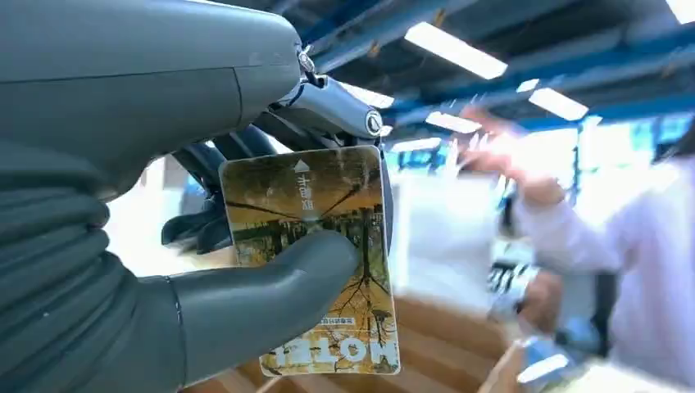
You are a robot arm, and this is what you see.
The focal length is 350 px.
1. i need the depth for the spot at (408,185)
Depth: 20.7 inches.
